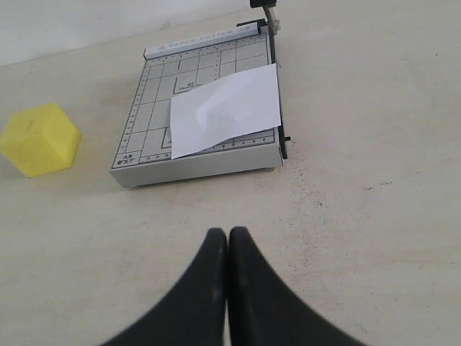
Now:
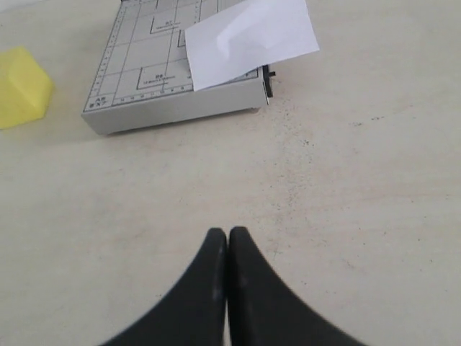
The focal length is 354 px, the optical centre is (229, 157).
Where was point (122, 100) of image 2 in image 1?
[148, 158]
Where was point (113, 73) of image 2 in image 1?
[139, 130]
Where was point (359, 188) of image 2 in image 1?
[370, 252]
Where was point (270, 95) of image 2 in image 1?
[285, 157]
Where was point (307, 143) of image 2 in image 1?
[320, 204]
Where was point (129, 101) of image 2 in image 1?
[154, 159]
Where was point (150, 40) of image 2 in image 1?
[174, 99]
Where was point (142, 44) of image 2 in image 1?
[166, 103]
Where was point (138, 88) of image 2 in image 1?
[163, 147]
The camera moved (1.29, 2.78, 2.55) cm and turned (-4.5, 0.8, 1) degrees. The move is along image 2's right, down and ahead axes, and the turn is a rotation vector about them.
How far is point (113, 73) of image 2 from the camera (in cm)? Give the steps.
In image 1: (139, 130)
Lens distortion: small
Corrected for the turn = (139, 130) rotated by (4.5, -0.8, -1) degrees = (132, 103)
Shift in y = 103 - 73 = 30 px
Pixels from centre = 103 - 157 = -54 px
Depth = (focal length * move down - pixels from centre * move ahead) / shift = (354 * 2.78 - (-54) * 2.55) / 30 = (984.12 - (-137.7)) / 30 = 1121.82 / 30 = 37.4 cm
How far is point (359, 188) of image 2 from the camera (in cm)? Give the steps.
In image 1: (370, 252)
Lens distortion: small
Corrected for the turn = (370, 252) rotated by (4.5, -0.8, -1) degrees = (363, 220)
Shift in y = 220 - 188 = 32 px
Pixels from centre = 220 - 157 = 63 px
Depth = (focal length * move down - pixels from centre * move ahead) / shift = (354 * 2.78 - 63 * 2.55) / 32 = (984.12 - 160.65) / 32 = 823.47 / 32 = 25.7 cm
